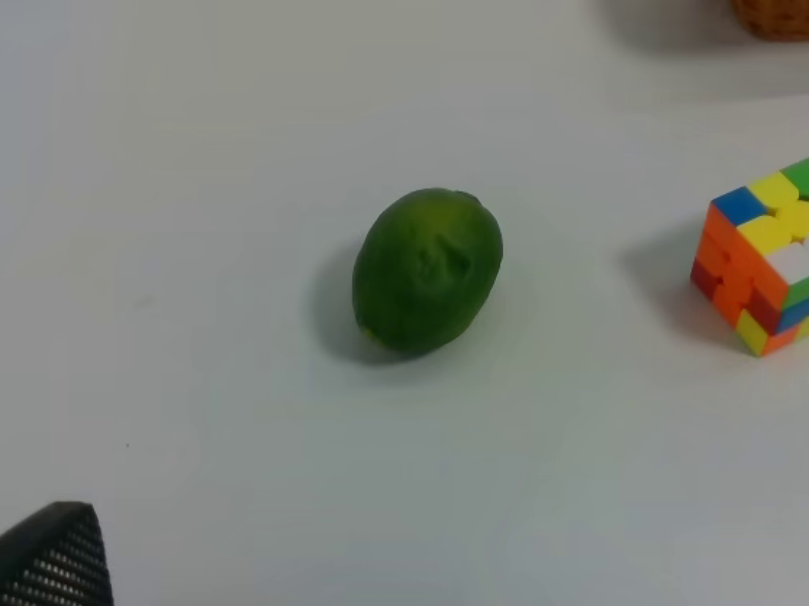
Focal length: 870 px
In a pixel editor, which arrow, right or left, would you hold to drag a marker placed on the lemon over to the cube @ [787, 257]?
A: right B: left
A
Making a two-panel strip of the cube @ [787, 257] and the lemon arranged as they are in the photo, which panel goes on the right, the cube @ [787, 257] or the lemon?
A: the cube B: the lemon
A
